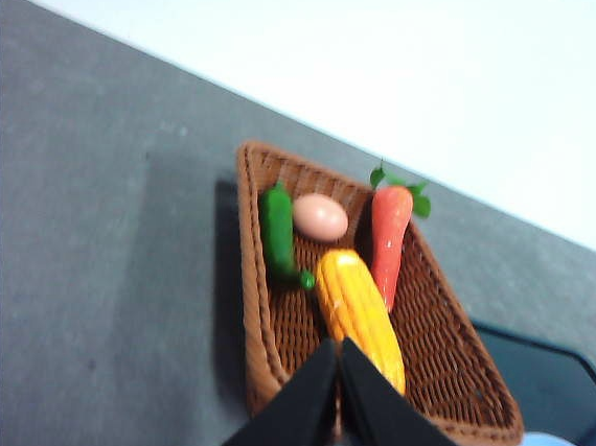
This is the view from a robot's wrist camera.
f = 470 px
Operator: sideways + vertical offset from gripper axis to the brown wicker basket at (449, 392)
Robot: It's 81 mm right and 161 mm down in the gripper's frame.
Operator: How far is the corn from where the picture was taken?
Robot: 334 mm, roughly.
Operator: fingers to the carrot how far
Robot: 334 mm.
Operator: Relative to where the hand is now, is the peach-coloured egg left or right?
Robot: My answer: left.
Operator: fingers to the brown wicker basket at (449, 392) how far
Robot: About 259 mm straight-line.
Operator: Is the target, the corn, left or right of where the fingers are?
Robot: I'd say right.
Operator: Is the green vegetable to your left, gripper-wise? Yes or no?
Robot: yes
